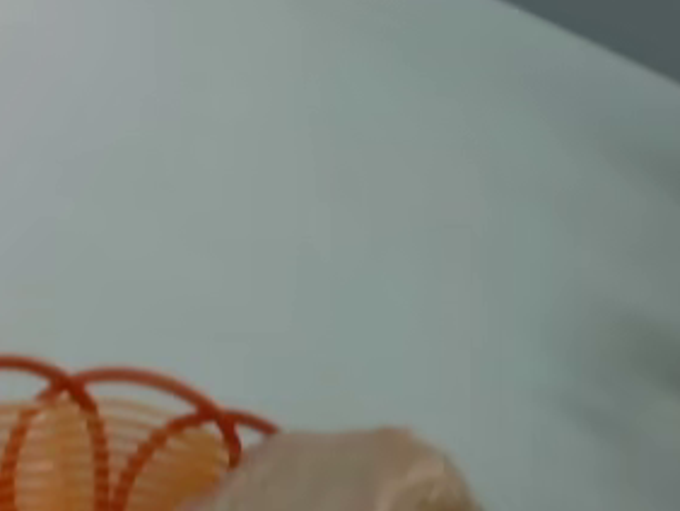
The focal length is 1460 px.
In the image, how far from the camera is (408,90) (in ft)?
2.156

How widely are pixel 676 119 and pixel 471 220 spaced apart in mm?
207

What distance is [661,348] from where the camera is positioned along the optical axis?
53.8 centimetres

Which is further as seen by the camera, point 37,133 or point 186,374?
point 37,133

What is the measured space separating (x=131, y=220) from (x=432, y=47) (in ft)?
0.862

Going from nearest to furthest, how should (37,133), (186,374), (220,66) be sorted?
(186,374) → (37,133) → (220,66)

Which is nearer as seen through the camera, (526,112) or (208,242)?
(208,242)

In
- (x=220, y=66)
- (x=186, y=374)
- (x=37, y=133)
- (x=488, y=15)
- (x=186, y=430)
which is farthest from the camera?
(x=488, y=15)

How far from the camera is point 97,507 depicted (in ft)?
1.067

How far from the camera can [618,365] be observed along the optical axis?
1.697 feet

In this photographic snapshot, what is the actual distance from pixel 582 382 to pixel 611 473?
48mm

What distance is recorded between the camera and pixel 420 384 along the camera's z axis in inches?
18.36

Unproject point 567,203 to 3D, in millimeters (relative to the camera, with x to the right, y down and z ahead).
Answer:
(94, -21, 613)

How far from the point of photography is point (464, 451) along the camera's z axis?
444 mm

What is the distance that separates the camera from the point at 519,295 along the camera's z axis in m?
0.535

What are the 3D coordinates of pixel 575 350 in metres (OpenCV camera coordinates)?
(0.082, 0.033, 0.516)

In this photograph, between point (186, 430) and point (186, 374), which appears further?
point (186, 374)

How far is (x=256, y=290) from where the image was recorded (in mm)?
480

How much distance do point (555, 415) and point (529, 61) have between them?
11.80 inches

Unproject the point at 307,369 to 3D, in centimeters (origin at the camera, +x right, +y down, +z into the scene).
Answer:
(-1.0, 3.5, 45.2)

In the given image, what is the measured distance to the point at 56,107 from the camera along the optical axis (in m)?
0.539

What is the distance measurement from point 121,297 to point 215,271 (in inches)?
1.61

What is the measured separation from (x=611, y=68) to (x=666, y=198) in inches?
5.26
